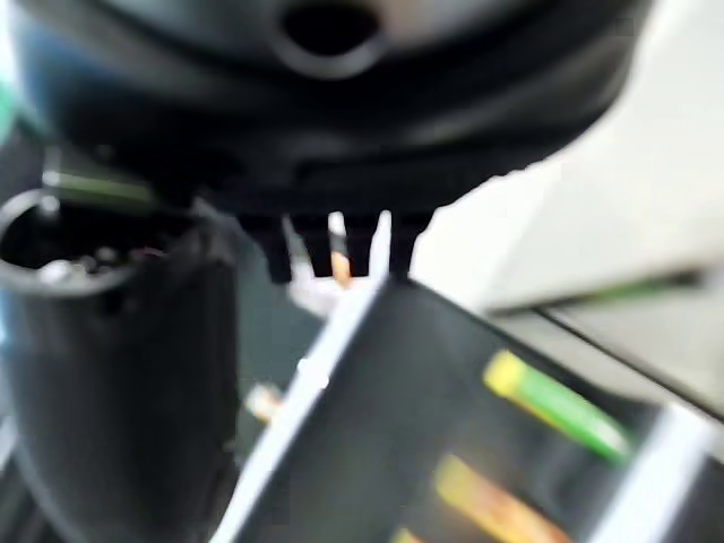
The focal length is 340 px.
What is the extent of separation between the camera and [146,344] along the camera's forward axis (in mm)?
61

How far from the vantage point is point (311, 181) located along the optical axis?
0.237ft

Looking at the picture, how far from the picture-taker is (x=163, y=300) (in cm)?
6.1

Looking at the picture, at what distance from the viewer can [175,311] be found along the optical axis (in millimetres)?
63

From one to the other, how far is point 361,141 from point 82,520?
0.090 metres

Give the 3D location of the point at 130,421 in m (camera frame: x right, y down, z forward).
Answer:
(-0.042, 0.025, 0.062)

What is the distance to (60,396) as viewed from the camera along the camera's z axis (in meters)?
0.060

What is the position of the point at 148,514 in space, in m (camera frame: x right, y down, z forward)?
(-0.041, 0.045, 0.067)

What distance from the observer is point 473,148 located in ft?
0.207

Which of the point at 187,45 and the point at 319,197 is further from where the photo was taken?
the point at 319,197

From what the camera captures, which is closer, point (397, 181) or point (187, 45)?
point (187, 45)

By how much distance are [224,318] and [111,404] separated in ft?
0.081

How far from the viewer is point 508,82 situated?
5.4cm

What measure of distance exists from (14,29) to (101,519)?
0.285ft

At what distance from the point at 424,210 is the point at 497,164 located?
0.076 feet

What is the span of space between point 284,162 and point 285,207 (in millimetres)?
16

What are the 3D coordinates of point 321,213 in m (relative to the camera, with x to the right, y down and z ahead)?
(-0.009, -0.017, 0.081)

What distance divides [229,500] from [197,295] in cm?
6.1

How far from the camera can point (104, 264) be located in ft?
0.190

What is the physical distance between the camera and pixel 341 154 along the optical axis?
0.211 feet

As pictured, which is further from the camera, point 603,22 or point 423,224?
point 423,224
